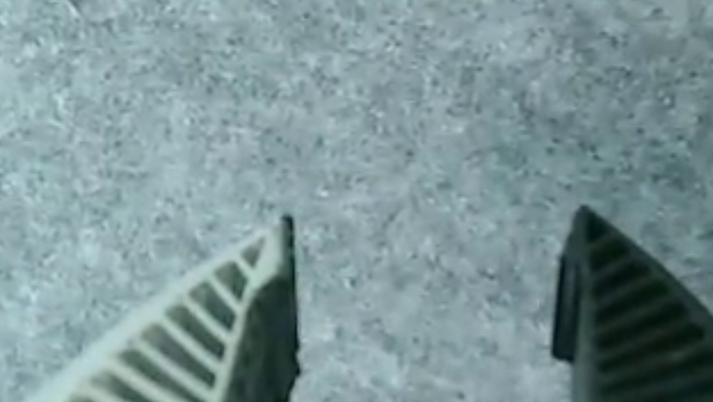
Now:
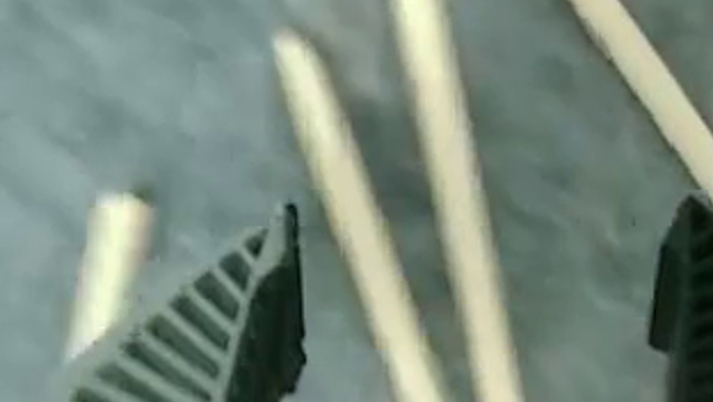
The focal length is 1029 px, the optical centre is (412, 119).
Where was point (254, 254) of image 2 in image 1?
on the gripper
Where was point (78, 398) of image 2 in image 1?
on the gripper
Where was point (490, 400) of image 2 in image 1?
out of view
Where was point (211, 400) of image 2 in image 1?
on the gripper
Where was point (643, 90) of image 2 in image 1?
out of view
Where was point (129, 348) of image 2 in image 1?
on the gripper
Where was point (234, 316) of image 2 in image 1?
on the gripper
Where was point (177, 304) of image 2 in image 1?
on the gripper
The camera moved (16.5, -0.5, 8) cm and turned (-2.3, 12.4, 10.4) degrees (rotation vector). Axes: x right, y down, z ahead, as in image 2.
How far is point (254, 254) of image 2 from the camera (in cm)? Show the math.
In image 1: it moves with the camera, so can't triangulate
Depth ≈ 12.0 cm
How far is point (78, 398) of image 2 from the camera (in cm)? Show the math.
In image 1: it moves with the camera, so can't triangulate
Depth ≈ 9.4 cm
